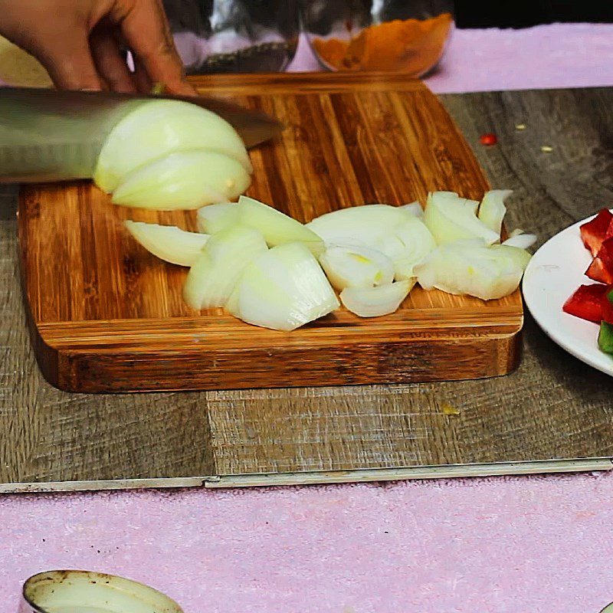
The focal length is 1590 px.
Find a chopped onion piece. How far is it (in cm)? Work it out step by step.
Location: (164, 139)
Edge pixels: (101, 152), (231, 127)
Span in pixels = sqrt((231 - 101)^2 + (152 - 127)^2) = 132 px
Real span: about 6.8 cm
Distance from the camera = focal length * real span / span in pixels = 1590 * 6.8 / 132 = 81.9 cm
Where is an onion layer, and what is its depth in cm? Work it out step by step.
Location: (168, 241)
Edge pixels: (124, 224), (201, 251)
Span in pixels = sqrt((201 - 124)^2 + (251 - 224)^2) = 82 px
Real span: about 3.9 cm
Distance from the camera = focal length * real span / span in pixels = 1590 * 3.9 / 82 = 75.6 cm
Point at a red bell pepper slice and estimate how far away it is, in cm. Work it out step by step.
Location: (588, 303)
Edge pixels: (565, 312), (605, 293)
Span in pixels = sqrt((605 - 565)^2 + (312 - 293)^2) = 44 px
Real span: about 2.1 cm
Distance from the camera = focal length * real span / span in pixels = 1590 * 2.1 / 44 = 75.9 cm
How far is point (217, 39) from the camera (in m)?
0.981
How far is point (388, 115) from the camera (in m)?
0.914
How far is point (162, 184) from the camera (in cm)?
80.6
